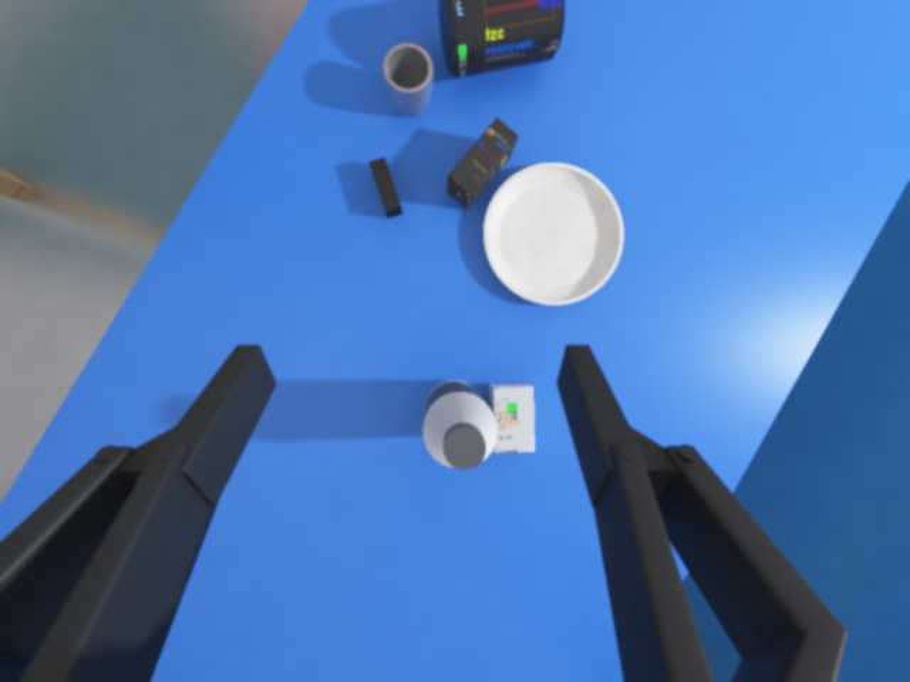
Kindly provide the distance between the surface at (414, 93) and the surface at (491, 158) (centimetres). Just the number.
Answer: 9
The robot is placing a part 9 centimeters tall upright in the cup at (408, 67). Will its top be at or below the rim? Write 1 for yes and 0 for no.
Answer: 0
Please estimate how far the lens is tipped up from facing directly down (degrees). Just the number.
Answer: 3
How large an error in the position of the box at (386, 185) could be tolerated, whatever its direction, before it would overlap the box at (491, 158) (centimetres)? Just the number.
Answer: 5
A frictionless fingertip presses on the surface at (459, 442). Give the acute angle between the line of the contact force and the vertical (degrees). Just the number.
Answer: 0
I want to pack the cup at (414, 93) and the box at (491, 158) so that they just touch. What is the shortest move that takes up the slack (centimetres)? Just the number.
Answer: 7
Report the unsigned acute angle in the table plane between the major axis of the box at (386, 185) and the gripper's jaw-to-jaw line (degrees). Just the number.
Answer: 72
